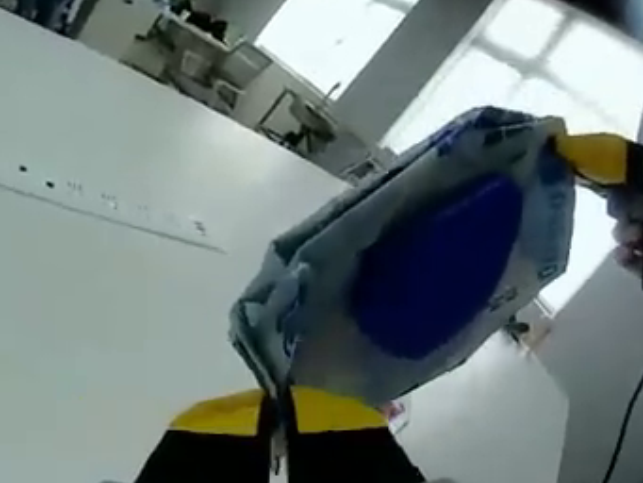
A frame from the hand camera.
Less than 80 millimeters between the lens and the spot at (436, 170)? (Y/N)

N.

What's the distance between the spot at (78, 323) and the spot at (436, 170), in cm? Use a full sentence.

The real-world distance between the spot at (78, 323) and the spot at (436, 170) is approximately 25.4 centimeters.

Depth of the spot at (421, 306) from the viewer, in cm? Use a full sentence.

The camera sees the spot at (421, 306) at a depth of 16.5 centimeters.

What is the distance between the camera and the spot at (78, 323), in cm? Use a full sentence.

Along the camera's viewing axis, the spot at (78, 323) is 24.3 centimeters out.

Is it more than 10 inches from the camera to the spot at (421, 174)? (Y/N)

N.

